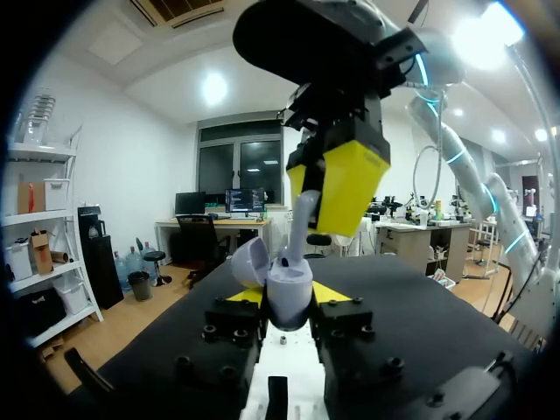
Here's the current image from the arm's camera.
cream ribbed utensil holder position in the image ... Not in view.
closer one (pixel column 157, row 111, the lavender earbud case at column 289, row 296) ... lavender earbud case at column 289, row 296
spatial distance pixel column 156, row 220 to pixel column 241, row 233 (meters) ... 1.4
